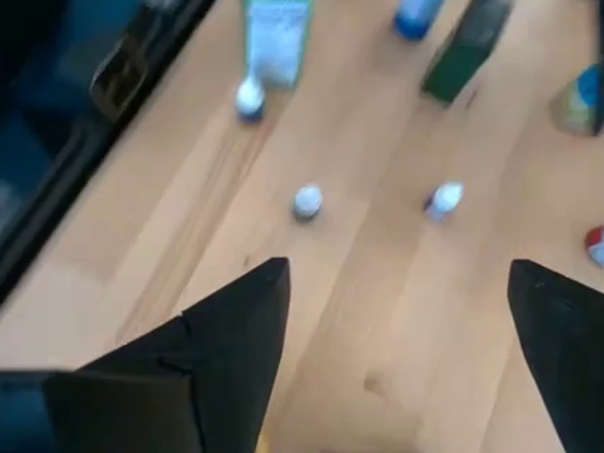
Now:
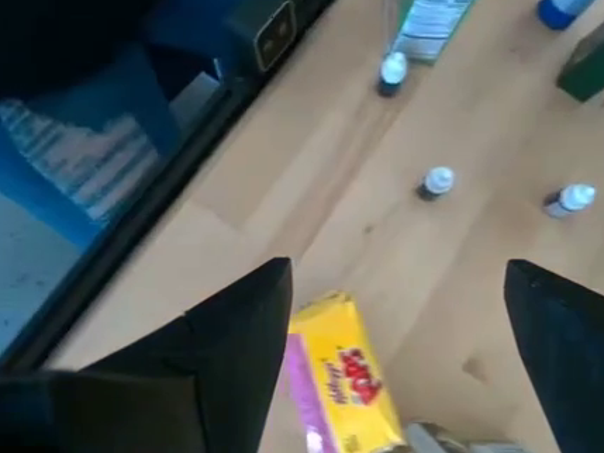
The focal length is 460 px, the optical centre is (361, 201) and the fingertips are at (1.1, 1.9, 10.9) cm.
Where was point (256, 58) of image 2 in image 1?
[96, 101]
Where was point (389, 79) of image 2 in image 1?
[245, 107]
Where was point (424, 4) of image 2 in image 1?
[262, 27]
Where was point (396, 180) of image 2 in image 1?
[270, 207]
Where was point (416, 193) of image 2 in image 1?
[291, 217]
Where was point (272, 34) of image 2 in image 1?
[115, 75]
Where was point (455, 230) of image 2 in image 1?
[337, 248]
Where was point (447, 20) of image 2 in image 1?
[291, 40]
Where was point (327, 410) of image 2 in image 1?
out of view
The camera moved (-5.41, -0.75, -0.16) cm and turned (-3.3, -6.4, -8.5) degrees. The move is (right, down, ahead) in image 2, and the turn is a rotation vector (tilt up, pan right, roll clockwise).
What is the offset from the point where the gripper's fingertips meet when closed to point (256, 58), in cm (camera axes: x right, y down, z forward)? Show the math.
Same point in image 1: (96, 101)
Lens distortion: small
Corrected for the turn = (96, 101) rotated by (3.3, 6.4, 8.5) degrees = (175, 46)
Disparity in x = 175 - 256 = -81 px
Pixels from centre = 175 - 361 = -186 px
Depth = (focal length * move right - pixels from centre * move ahead) / disparity = (460 * (-5.41) - (-186) * (-0.16)) / (-81) = (-2488.6 - 29.76) / (-81) = -2518.36 / (-81) = 31.1 cm
Right of the camera = (x - centre x) * depth / focal length = (256 - 361) * 31.1 / 460 = -7.1 cm
Down from the camera = (y - centre y) * depth / focal length = (58 - 201) * 31.1 / 460 = -9.7 cm
Offset = (right, down, depth) - fingertips = (-7.1, -9.7, 31.1) - (1.1, 1.9, 10.9) = (-8.2, -11.6, 20.2) cm
Between the fingers? no
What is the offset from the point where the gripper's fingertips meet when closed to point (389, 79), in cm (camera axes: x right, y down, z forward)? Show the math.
Same point in image 1: (245, 107)
Lens distortion: small
Corrected for the turn = (245, 107) rotated by (3.3, 6.4, 8.5) degrees = (314, 69)
Disparity in x = 314 - 389 = -75 px
Pixels from centre = 314 - 361 = -47 px
Depth = (focal length * move right - pixels from centre * move ahead) / disparity = (460 * (-5.41) - (-47) * (-0.16)) / (-75) = (-2488.6 - 7.52) / (-75) = -2496.12 / (-75) = 33.3 cm
Right of the camera = (x - centre x) * depth / focal length = (389 - 361) * 33.3 / 460 = 2.0 cm
Down from the camera = (y - centre y) * depth / focal length = (79 - 201) * 33.3 / 460 = -8.8 cm
Offset = (right, down, depth) - fingertips = (2.0, -8.8, 33.3) - (1.1, 1.9, 10.9) = (0.9, -10.7, 22.4) cm
Between the fingers? no
